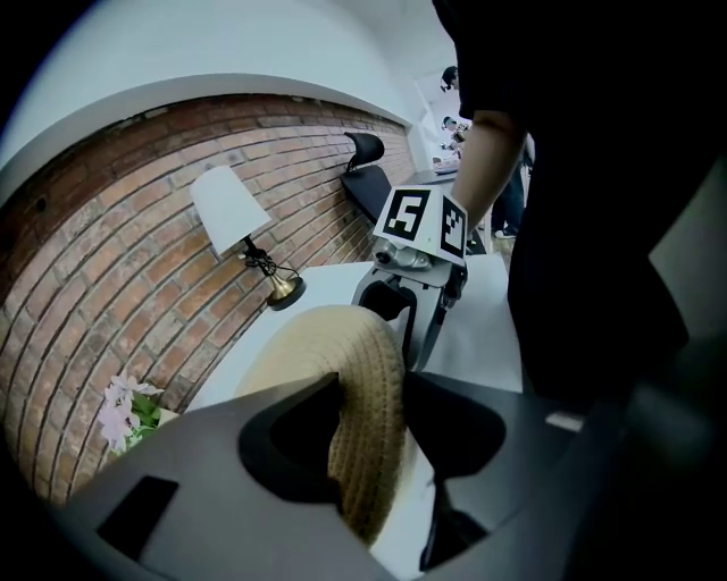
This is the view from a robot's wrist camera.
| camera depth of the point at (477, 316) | 24cm |
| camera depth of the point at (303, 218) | 64cm |
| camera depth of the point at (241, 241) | 43cm |
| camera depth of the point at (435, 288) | 16cm |
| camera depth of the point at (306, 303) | 44cm |
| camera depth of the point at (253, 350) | 37cm |
